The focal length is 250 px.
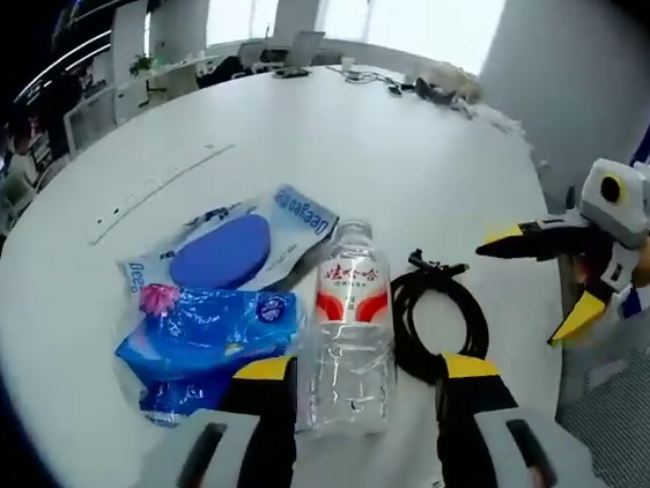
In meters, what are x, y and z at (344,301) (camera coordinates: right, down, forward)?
(0.011, 0.035, 0.146)

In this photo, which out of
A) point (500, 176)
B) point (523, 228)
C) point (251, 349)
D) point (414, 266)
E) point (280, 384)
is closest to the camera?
point (280, 384)

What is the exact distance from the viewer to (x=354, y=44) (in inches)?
71.13

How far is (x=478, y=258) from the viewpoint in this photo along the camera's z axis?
0.252 m

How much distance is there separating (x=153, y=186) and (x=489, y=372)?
1.414 feet

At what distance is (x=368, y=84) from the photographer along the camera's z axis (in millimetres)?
830

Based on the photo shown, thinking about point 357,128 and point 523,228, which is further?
point 357,128

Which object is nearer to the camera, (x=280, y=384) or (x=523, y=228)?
(x=280, y=384)

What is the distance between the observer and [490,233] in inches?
11.26

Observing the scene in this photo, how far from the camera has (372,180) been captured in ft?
1.100

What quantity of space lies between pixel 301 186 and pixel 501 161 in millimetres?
531

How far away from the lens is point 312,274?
0.224m

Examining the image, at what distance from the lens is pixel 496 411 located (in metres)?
0.048

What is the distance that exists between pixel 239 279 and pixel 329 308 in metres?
0.095

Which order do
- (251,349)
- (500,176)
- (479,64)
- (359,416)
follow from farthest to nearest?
(479,64) → (500,176) → (251,349) → (359,416)

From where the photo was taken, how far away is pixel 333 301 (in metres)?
0.148

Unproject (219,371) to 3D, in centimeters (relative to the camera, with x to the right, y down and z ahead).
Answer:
(-7.3, 8.2, 13.5)

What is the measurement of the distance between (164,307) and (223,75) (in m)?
2.495

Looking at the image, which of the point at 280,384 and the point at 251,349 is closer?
the point at 280,384

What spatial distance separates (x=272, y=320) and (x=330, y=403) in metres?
0.070

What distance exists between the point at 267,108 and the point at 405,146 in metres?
0.348

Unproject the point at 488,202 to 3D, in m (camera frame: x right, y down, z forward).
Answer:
(0.269, -0.072, 0.338)

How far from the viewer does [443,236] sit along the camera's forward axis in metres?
0.271
